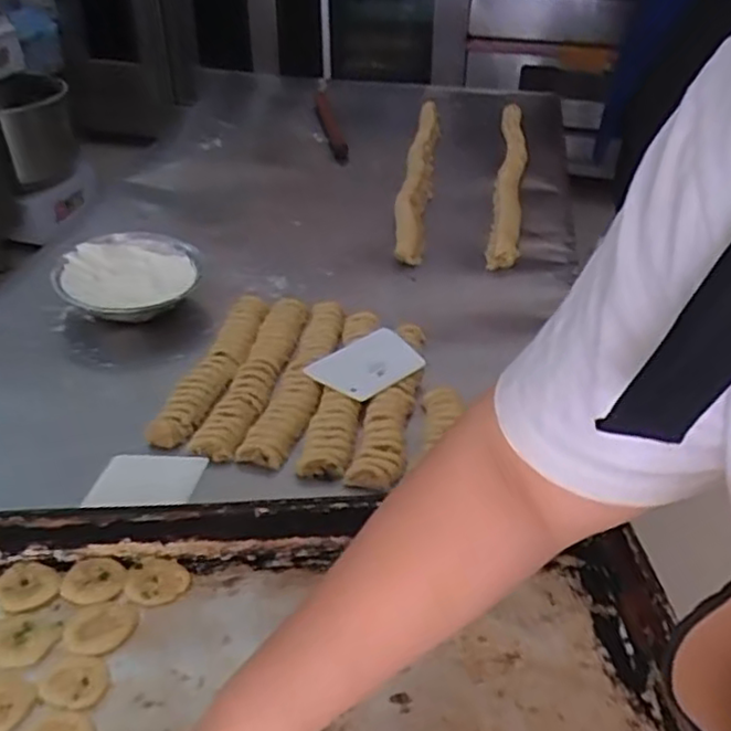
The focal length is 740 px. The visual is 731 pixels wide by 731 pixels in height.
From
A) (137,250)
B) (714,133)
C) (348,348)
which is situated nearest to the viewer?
(714,133)

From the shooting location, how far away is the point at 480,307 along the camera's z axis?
40.30 inches

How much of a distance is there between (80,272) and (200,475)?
0.415 meters

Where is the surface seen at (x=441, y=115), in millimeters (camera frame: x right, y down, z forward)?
(155, -513, 1509)

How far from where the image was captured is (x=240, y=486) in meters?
0.757

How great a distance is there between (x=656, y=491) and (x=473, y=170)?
1.077 m

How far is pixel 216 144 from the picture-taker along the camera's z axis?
1487mm

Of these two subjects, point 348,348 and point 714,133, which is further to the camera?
point 348,348

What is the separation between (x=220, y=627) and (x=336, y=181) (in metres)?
0.918

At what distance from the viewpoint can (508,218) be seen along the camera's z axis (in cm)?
120.0

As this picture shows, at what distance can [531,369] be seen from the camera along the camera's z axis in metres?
0.357

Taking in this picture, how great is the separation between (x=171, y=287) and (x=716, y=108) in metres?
0.894

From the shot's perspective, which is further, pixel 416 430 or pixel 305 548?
pixel 416 430

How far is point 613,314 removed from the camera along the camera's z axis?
0.288m

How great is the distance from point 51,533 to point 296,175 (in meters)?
0.938

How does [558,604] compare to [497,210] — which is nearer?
[558,604]

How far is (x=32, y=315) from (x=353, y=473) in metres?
0.509

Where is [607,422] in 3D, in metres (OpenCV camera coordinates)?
(0.091, 0.021, 0.276)

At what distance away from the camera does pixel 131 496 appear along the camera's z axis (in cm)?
73.6

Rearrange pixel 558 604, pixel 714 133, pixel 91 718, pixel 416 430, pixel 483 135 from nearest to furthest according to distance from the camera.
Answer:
pixel 714 133
pixel 91 718
pixel 558 604
pixel 416 430
pixel 483 135

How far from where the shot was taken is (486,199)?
1265 millimetres

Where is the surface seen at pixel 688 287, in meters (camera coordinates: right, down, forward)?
(0.107, -0.026, 0.245)

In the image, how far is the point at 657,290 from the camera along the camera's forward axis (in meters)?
0.263
